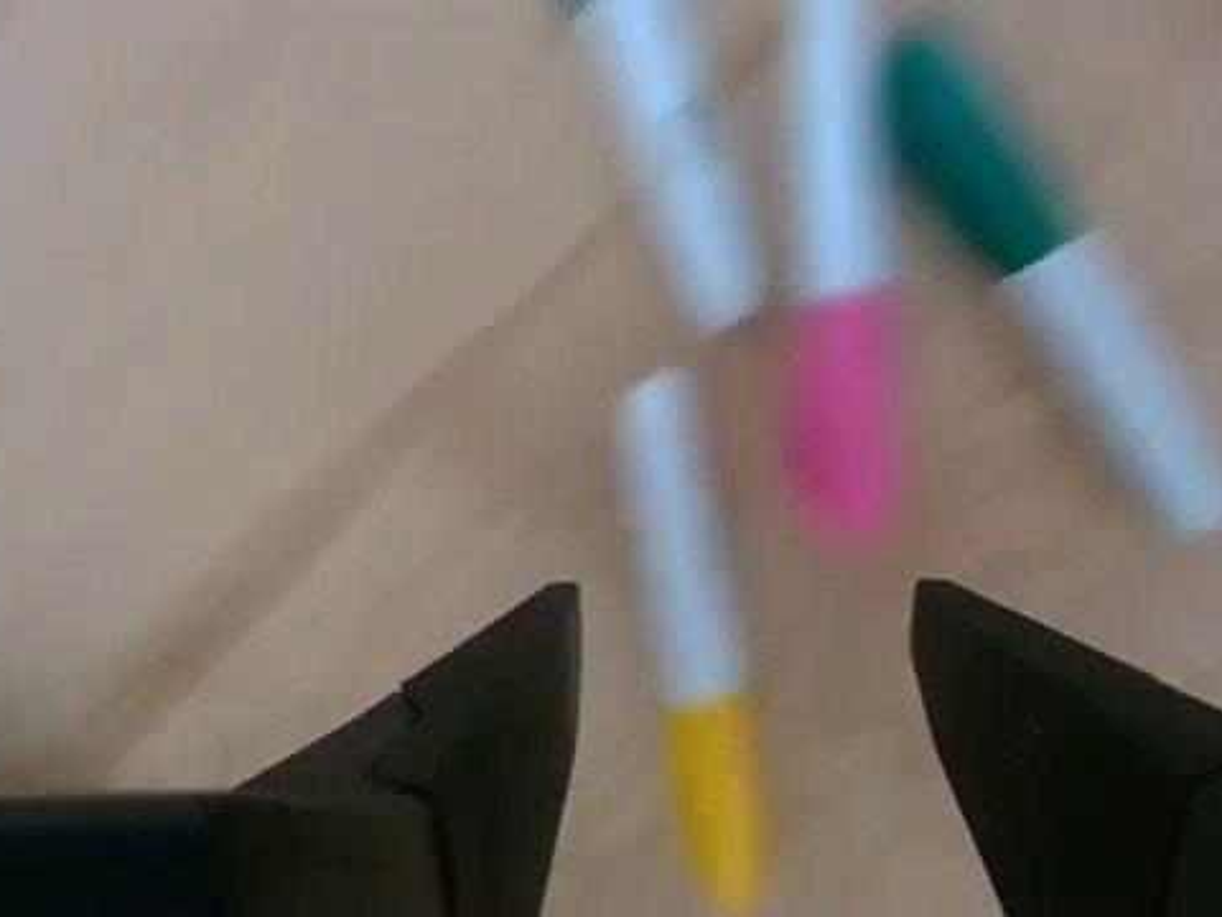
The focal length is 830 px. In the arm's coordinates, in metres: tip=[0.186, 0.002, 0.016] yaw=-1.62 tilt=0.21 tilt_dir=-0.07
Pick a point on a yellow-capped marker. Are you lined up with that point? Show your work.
Yellow-capped marker: at (691, 658)
Going straight down, the gripper lands at: (725, 561)
Gap right in the picture ~ -0.005 m
Gap up in the picture ~ -0.014 m
Picture right, in the arm's axes = (cos(yaw), sin(yaw)) = (cos(-1.62), sin(-1.62)) = (-0.049, -0.999)
Picture up, in the arm's axes = (-sin(yaw), cos(yaw)) = (0.999, -0.049)
Move = gap right * picture right + gap up * picture up = -0.005 * (-0.049, -0.999) + (-0.014) * (0.999, -0.049) = (-0.014, 0.006) m
Target = tip + move = (0.186, 0.002) + (-0.014, 0.006) = (0.172, 0.008) m
Length of the move = sqrt((-0.014)**2 + 0.006**2) = 0.015 m
Lined up (within 0.02 m)? 0.015 < 0.02, so yes
